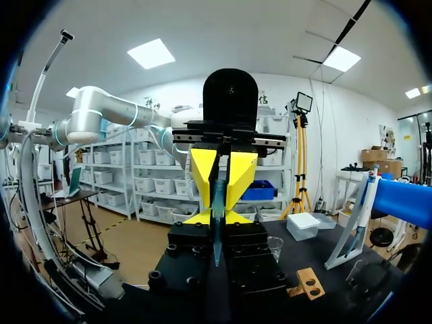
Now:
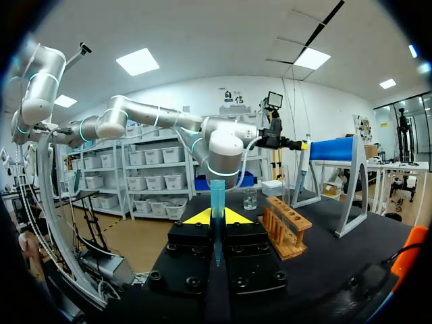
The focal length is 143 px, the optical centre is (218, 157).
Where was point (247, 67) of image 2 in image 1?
[272, 64]
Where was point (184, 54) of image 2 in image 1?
[202, 46]
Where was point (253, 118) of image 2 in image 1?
[278, 121]
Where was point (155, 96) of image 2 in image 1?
[172, 91]
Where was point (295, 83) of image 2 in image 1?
[323, 85]
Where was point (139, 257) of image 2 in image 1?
[136, 266]
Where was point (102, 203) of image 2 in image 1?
[108, 200]
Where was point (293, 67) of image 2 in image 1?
[322, 68]
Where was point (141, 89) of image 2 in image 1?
[157, 83]
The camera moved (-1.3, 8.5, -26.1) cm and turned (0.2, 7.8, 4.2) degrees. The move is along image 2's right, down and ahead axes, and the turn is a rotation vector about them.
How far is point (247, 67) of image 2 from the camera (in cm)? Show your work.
Same point in image 1: (272, 64)
Lens distortion: too large to triangulate
Depth ~ 230.5 cm
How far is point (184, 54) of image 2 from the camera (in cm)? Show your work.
Same point in image 1: (202, 46)
Lens distortion: too large to triangulate
Depth ~ 179.0 cm
